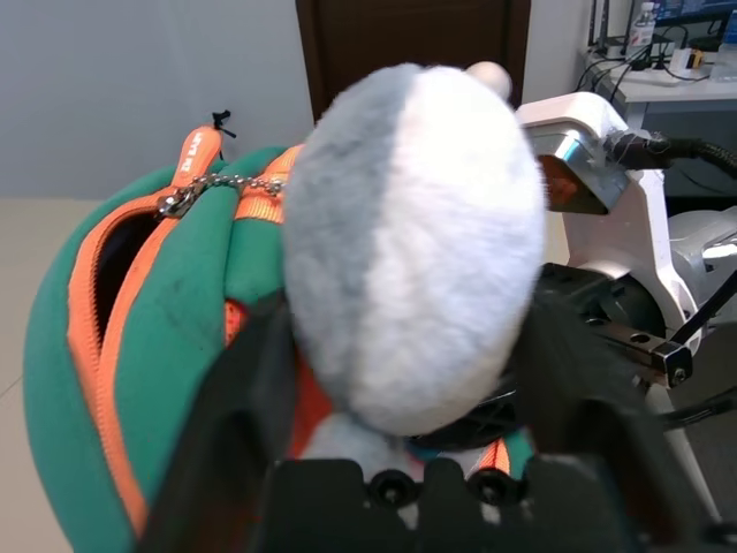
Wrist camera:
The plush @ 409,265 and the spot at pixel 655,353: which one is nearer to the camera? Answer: The closer one is the plush @ 409,265.
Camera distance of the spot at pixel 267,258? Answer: That's 5.1 inches.
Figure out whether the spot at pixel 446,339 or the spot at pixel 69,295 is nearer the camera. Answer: That's the spot at pixel 446,339.
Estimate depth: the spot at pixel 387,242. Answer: I'd say 3.6 inches.
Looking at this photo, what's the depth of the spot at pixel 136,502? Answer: Somewhere near 4.7 inches.
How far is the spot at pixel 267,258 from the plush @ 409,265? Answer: Best guess: 2.1 inches.
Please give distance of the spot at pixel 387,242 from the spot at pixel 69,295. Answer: Just about 3.9 inches.
